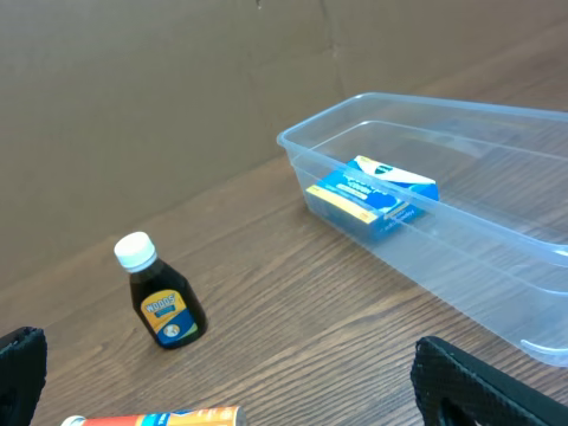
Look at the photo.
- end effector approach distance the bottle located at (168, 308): 187mm
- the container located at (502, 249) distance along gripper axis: 107mm
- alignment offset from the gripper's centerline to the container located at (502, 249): right 149mm and down 36mm
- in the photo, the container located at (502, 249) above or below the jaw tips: above
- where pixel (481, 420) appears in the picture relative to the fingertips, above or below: below
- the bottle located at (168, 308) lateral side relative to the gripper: left
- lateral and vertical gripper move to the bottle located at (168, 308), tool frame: left 51mm and down 143mm
